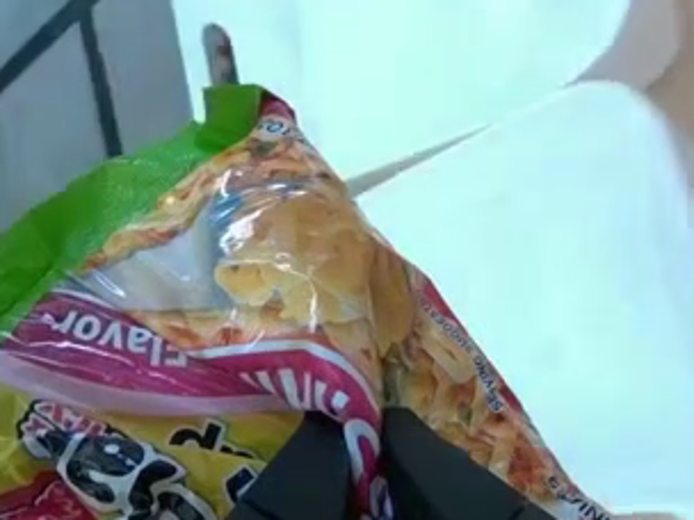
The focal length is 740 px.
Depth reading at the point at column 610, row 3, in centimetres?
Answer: 23.9 centimetres.
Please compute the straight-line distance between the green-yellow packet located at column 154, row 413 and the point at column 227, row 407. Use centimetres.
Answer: 1.1 centimetres.
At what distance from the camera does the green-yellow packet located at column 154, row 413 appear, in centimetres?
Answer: 10.5 centimetres.
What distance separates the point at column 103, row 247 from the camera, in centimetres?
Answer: 12.6 centimetres.
